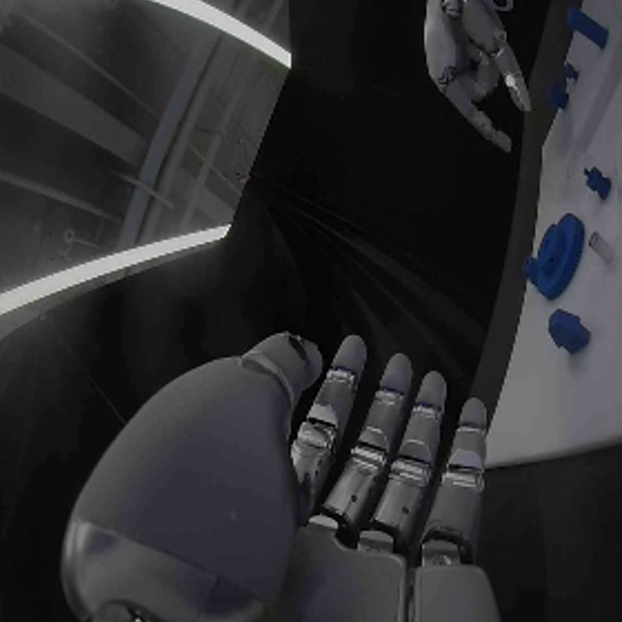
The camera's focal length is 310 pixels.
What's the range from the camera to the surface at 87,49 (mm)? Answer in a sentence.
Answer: Measured from the camera, the surface at 87,49 is 1348 millimetres away.
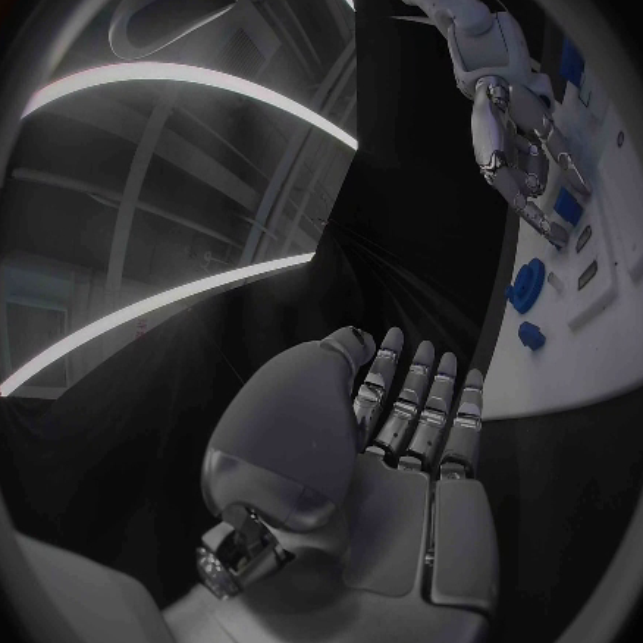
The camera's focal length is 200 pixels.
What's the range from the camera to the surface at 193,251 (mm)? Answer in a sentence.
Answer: Measured from the camera, the surface at 193,251 is 1957 millimetres away.
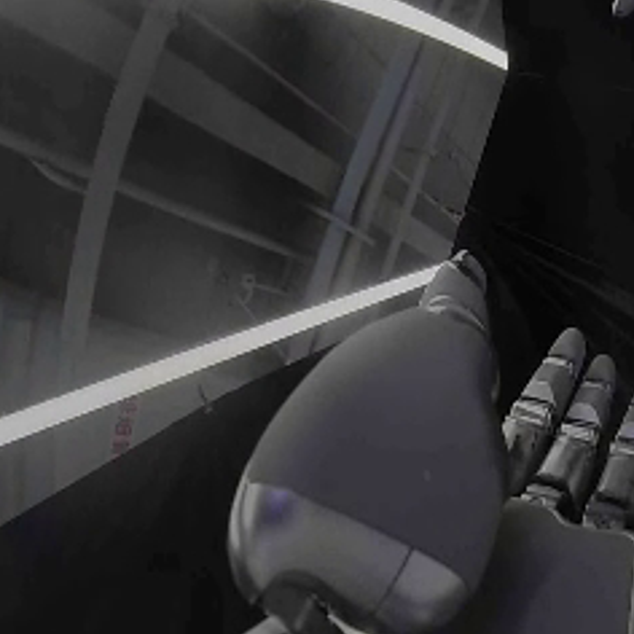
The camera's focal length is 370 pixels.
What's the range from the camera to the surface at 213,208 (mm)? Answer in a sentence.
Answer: Measured from the camera, the surface at 213,208 is 2138 millimetres away.
